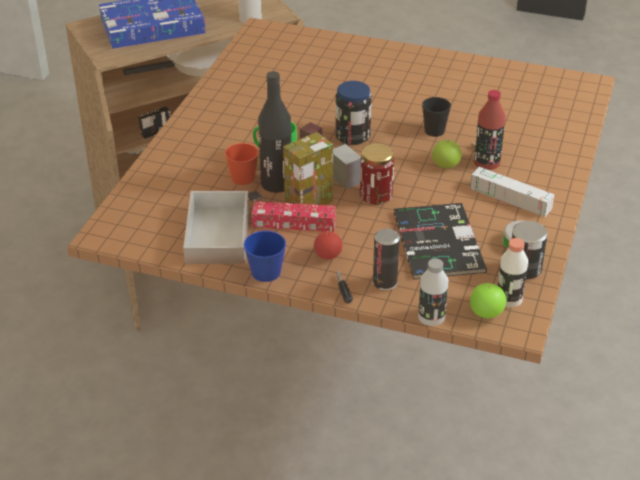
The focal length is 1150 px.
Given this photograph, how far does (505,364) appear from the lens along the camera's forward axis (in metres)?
3.465

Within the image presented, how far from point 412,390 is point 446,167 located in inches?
34.55

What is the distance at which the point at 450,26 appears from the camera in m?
5.075

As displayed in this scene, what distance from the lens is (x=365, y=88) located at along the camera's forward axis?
280.6 centimetres

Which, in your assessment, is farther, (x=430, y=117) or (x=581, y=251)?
(x=581, y=251)

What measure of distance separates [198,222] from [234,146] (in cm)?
22.9

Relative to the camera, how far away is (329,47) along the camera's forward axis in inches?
127.52

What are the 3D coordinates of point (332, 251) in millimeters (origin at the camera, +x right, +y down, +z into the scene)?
(27, 25, 2489)

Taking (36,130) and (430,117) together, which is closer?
(430,117)

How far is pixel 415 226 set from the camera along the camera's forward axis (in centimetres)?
259.3

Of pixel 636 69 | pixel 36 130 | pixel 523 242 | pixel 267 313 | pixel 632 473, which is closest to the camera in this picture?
pixel 523 242

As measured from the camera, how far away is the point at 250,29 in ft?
10.895

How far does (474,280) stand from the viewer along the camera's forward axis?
2468mm

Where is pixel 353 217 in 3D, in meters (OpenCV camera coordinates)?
(0.077, -0.052, 2.639)

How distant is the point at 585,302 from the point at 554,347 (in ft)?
0.796

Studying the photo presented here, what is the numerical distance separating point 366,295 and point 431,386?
1040 mm

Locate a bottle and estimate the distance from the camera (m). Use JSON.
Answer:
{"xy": [433, 294], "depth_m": 2.305}

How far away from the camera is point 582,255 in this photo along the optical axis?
3.858 m
